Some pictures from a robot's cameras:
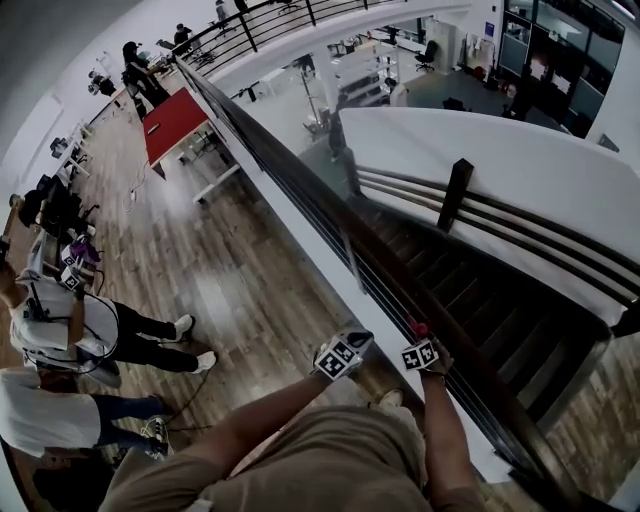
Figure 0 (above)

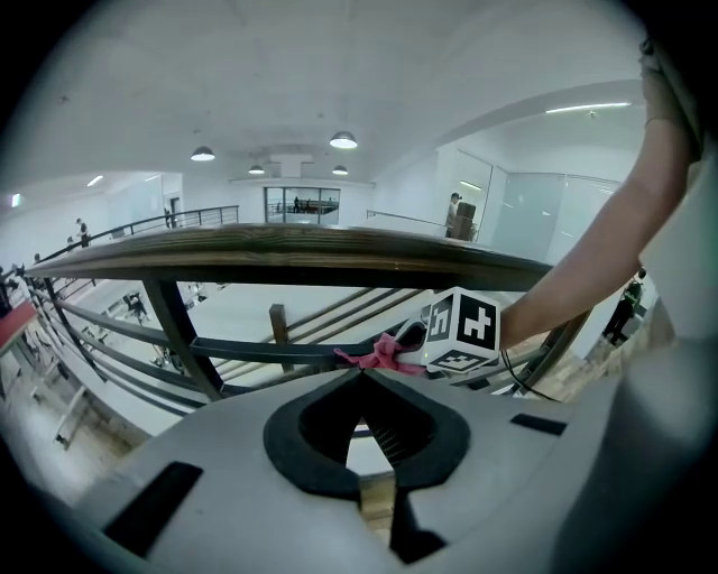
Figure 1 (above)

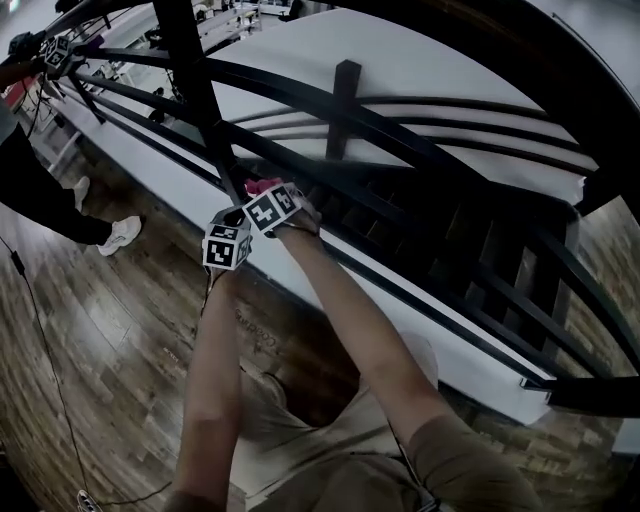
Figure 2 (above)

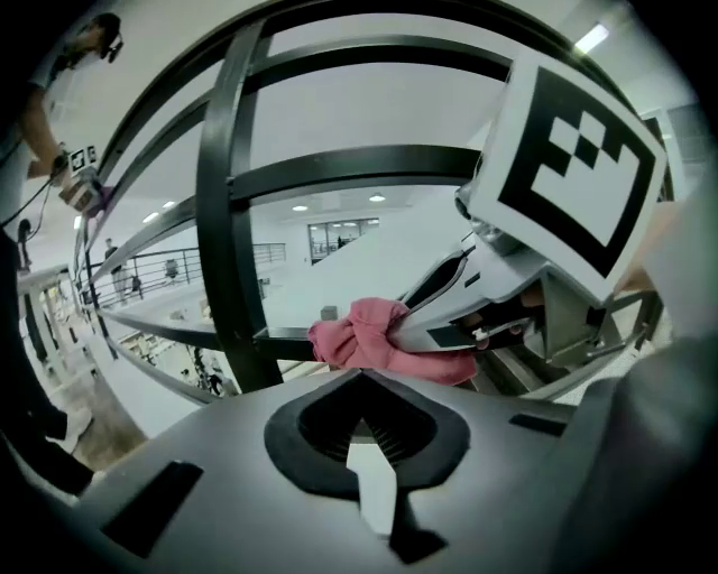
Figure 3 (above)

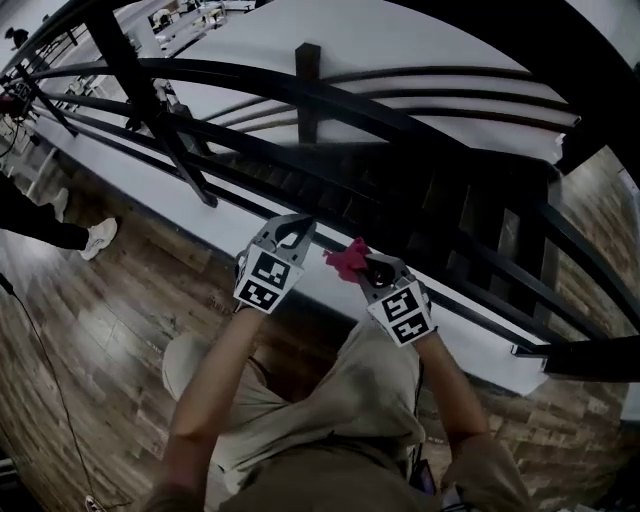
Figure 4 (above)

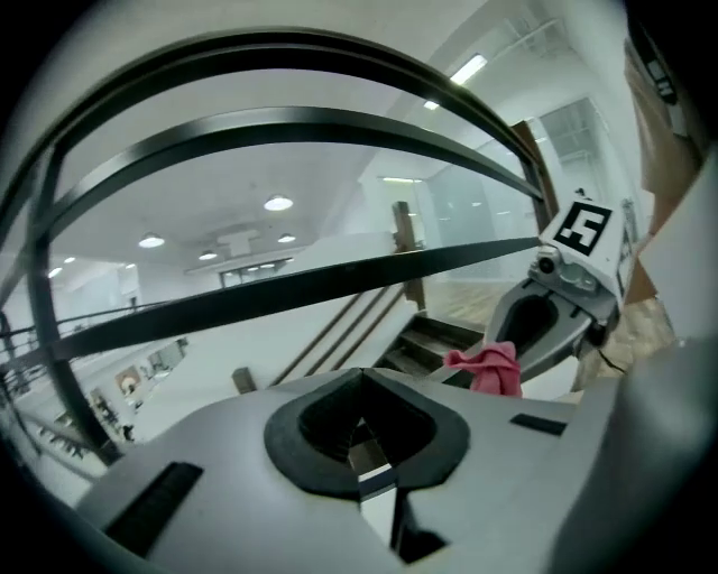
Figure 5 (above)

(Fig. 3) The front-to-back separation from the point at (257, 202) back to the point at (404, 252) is 1.5 metres.
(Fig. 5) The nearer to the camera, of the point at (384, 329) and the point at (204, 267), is the point at (384, 329).
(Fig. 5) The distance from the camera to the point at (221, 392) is 1.3 metres.
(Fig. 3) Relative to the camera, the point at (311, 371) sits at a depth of 2.1 metres.
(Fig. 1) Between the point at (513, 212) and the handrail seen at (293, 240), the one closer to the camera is the handrail seen at (293, 240).
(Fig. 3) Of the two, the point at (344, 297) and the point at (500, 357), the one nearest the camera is the point at (500, 357).
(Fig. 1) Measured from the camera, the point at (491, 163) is 2.4 metres away.
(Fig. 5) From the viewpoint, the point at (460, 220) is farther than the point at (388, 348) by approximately 1.3 metres.
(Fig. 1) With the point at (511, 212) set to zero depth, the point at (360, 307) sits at -0.5 metres.
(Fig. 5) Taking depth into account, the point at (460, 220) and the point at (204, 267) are 9.6 metres apart.
